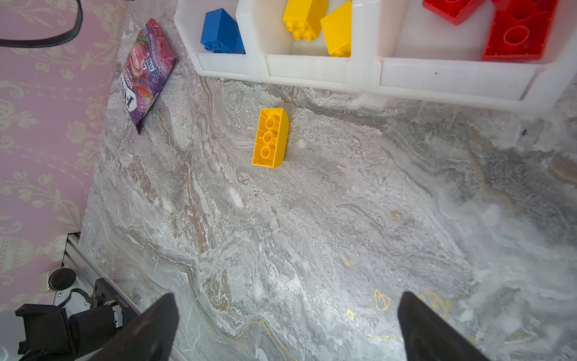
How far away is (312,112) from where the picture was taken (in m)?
0.260

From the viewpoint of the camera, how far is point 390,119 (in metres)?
0.218

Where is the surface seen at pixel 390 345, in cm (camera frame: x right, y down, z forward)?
(9.0, 13.6, 20.2)

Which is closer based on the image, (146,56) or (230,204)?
(230,204)

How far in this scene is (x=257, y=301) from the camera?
0.896ft

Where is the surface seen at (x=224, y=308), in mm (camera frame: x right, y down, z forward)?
(-84, 157, 296)

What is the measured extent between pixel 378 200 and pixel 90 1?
2.458 feet

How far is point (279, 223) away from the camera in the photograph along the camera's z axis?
10.54 inches

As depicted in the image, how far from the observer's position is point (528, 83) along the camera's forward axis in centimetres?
14.4

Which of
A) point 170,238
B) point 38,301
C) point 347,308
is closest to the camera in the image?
point 347,308

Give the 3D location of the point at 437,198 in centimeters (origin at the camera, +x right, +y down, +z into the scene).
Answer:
(12.7, 1.4, 19.5)

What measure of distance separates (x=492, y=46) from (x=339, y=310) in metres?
0.241

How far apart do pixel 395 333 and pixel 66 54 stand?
2.555 feet

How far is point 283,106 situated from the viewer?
281 millimetres

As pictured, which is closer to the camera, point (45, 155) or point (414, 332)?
point (414, 332)

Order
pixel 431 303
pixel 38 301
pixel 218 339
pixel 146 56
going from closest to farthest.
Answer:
pixel 431 303 → pixel 218 339 → pixel 146 56 → pixel 38 301

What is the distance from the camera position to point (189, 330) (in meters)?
0.325

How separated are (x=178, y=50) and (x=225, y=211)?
299 mm

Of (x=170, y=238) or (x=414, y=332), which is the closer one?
(x=414, y=332)

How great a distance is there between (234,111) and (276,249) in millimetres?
187

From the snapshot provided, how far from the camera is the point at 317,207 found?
0.246 m

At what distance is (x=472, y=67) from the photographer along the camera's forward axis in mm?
154

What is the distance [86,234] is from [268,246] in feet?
1.690
